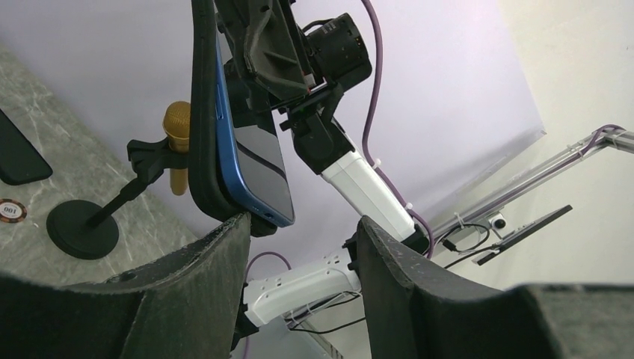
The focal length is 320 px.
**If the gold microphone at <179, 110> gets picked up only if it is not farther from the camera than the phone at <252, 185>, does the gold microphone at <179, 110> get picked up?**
No

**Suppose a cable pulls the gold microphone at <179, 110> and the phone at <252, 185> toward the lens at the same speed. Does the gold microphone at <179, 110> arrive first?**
No

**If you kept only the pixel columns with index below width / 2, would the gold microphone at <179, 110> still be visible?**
Yes

